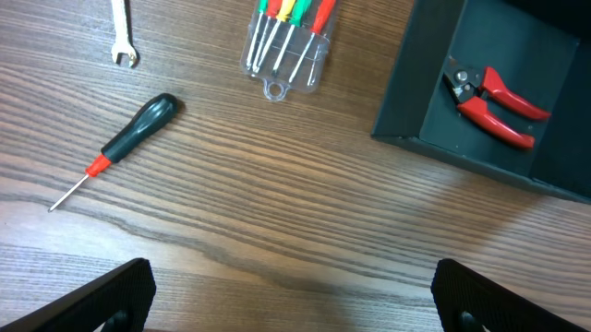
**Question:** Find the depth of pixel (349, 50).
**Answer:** 28.8 centimetres

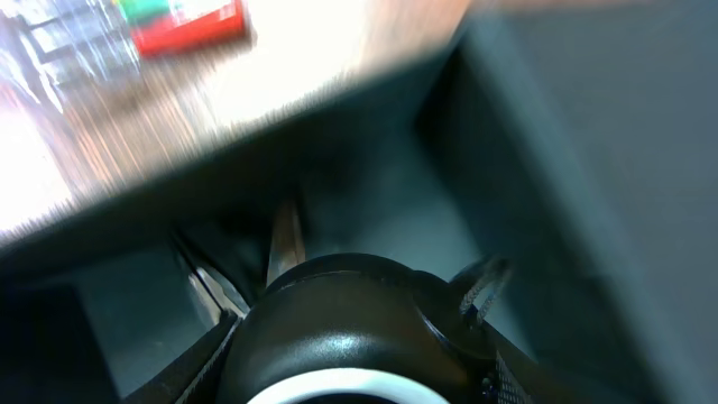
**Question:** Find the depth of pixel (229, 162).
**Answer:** 11.3 centimetres

